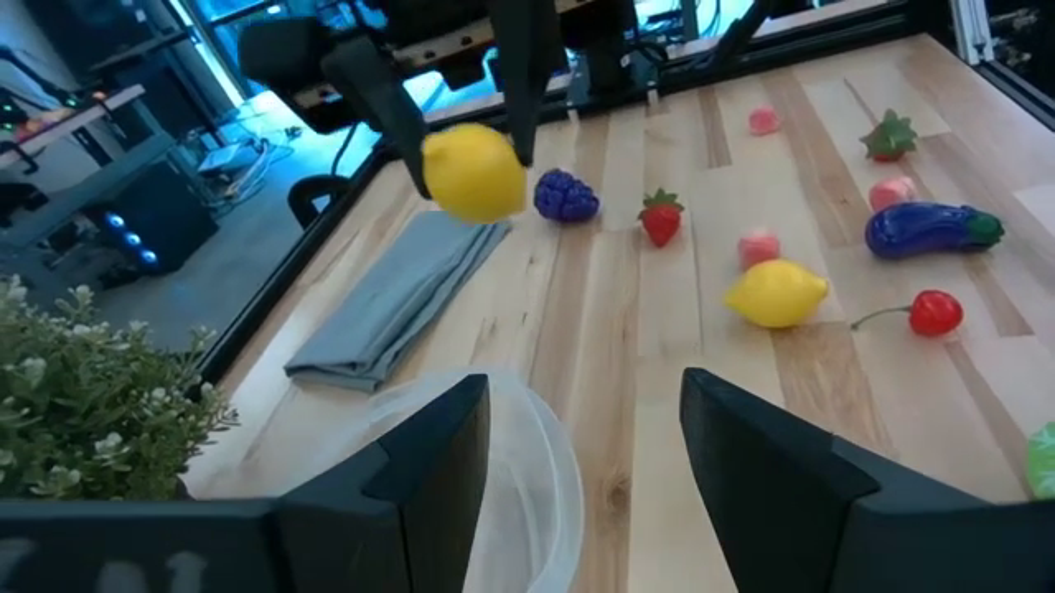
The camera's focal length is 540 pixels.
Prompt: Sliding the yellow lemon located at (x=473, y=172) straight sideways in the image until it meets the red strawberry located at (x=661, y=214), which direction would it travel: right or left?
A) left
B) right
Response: B)

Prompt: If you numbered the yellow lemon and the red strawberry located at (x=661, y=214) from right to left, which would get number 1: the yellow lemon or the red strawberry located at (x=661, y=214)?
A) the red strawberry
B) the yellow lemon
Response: A)

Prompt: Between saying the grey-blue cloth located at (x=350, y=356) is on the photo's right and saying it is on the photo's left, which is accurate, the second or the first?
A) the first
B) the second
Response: B)

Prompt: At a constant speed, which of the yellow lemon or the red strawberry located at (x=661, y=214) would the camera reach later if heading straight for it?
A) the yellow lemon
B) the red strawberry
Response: B)

